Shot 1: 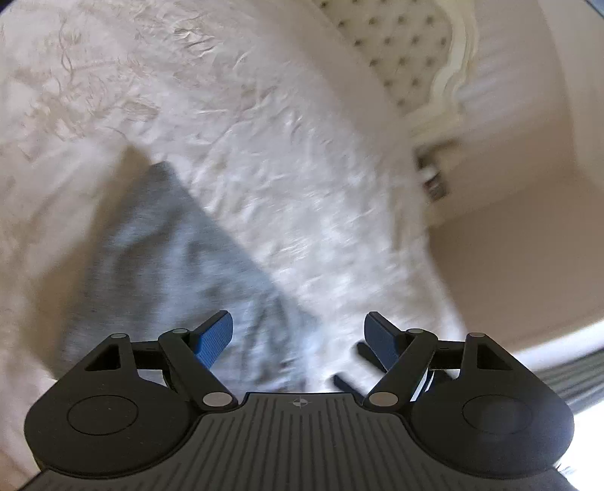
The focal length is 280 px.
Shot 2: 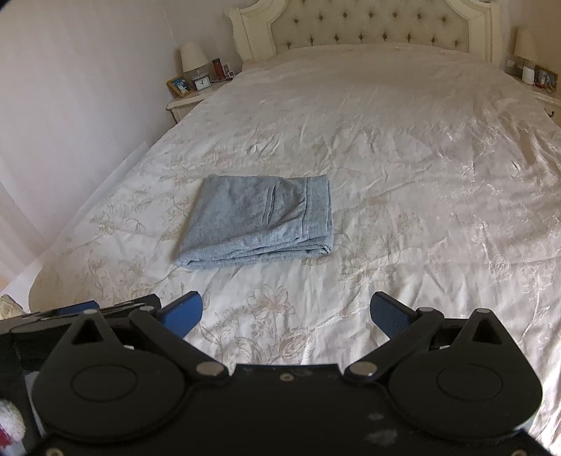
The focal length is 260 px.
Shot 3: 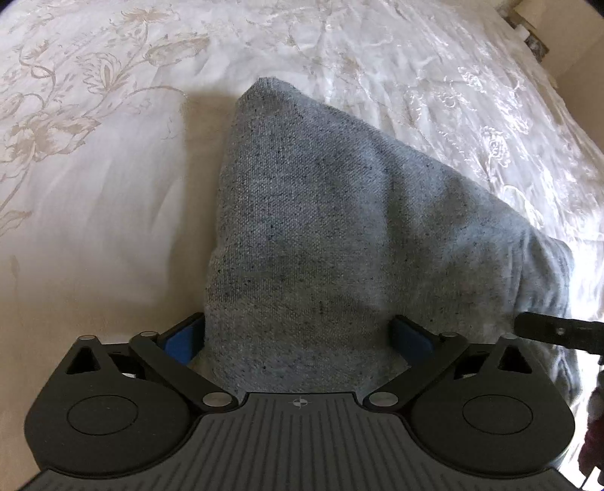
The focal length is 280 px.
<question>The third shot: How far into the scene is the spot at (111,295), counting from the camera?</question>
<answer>11.1 centimeters or so.</answer>
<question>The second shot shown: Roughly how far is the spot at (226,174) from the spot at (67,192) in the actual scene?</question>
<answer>Just about 134.7 centimeters.</answer>
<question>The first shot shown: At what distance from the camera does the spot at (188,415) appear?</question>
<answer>Roughly 5.4 centimeters.</answer>
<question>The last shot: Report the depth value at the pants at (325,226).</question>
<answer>I'd estimate 12.3 centimeters.</answer>
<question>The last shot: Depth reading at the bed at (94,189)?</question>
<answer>Its depth is about 12.1 centimeters.</answer>
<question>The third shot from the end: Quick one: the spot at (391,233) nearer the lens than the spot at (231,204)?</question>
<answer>nope</answer>
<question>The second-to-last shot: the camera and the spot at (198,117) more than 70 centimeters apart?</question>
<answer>yep</answer>
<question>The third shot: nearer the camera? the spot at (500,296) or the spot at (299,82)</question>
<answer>The spot at (500,296) is closest.</answer>
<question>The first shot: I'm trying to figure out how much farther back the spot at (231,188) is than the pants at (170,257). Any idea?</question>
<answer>Looks like 12.2 centimeters.</answer>
